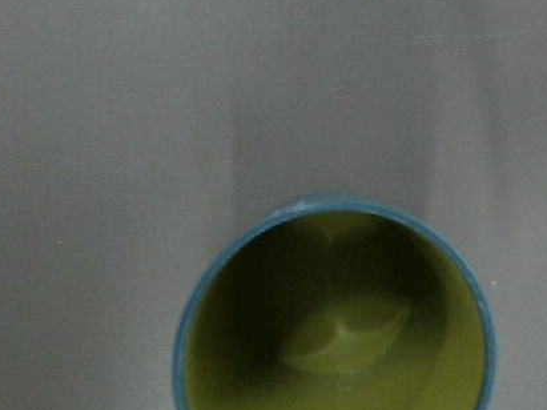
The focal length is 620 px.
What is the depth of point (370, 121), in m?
0.25
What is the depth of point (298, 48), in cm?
25.2
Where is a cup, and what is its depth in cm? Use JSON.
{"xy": [337, 340], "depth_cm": 25.0}
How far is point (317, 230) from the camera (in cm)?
25.1
